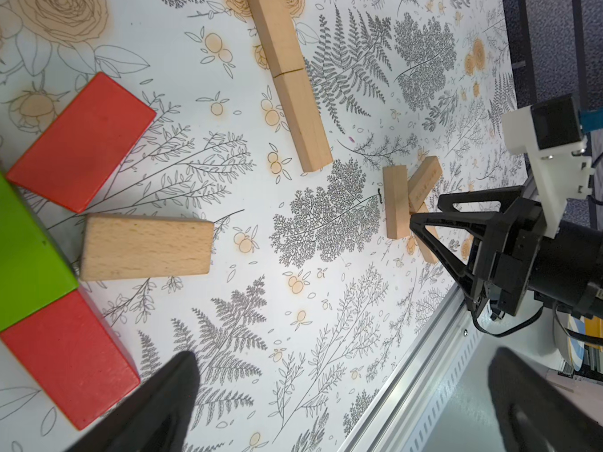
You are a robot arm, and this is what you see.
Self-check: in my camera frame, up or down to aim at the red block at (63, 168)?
Up.
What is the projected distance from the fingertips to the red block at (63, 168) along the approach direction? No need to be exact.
6 centimetres.
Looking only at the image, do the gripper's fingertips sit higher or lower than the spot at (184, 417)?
Higher.
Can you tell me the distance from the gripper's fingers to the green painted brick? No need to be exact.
14 centimetres.
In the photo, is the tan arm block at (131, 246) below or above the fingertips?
Above.
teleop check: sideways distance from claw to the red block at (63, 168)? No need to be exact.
Left 12 centimetres.
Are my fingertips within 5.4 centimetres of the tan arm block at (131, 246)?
No.
